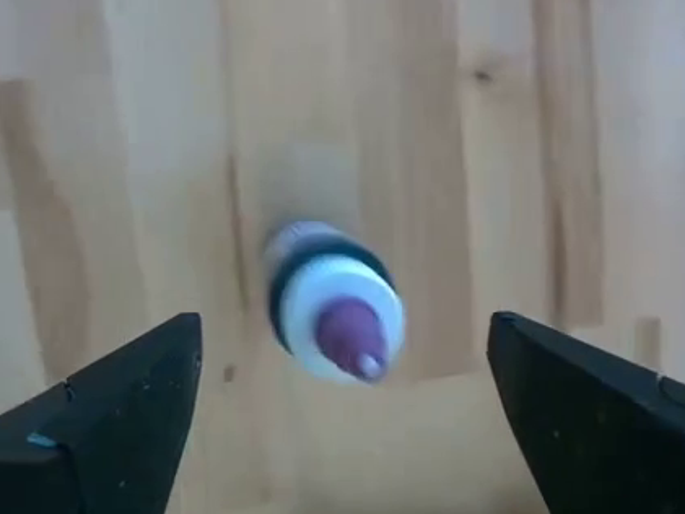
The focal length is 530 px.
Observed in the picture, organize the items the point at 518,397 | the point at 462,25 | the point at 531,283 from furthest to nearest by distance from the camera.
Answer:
the point at 531,283, the point at 462,25, the point at 518,397

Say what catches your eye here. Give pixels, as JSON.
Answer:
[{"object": "small food coloring bottle", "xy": [335, 313]}]

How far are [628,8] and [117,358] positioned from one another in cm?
24.0

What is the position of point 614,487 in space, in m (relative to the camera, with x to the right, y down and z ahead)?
(0.039, 0.033, 0.078)

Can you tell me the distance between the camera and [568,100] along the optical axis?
0.224 metres

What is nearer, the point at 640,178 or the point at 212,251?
the point at 212,251

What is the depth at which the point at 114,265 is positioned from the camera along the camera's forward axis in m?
0.198

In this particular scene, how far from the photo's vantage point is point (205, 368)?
210mm

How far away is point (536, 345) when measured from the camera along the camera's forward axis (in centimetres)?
9.5

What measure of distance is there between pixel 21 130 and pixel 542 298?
0.716 ft

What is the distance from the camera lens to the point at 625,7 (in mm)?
223

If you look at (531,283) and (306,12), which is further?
(531,283)

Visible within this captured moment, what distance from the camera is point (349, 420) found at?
224 millimetres

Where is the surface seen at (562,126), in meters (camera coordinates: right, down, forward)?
(0.091, -0.054, 0.225)

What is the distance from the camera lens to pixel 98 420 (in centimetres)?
6.2

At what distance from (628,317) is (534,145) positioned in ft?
0.294

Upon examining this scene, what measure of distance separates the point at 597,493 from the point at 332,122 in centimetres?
15.8

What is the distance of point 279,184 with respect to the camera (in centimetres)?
20.5
